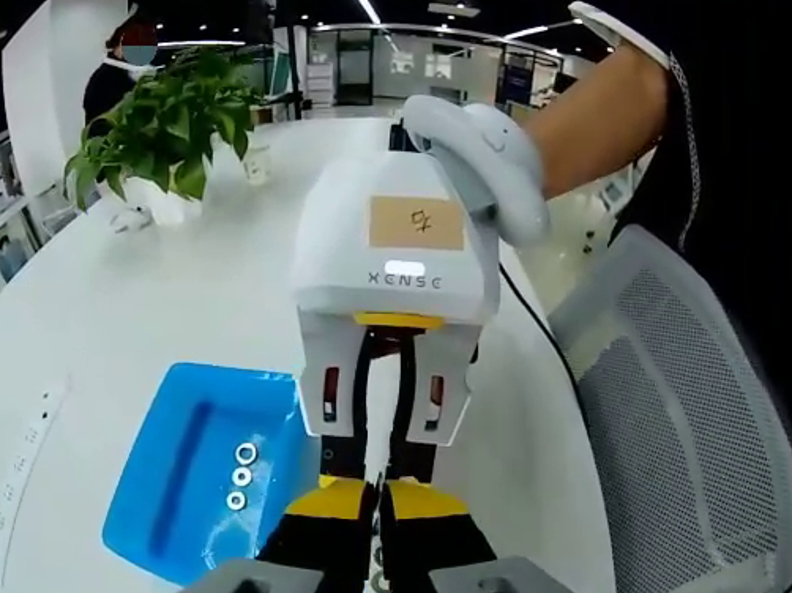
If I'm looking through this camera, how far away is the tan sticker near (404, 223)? Around 0.085 m.
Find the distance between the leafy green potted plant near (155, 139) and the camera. I'd estimate 0.385 m.
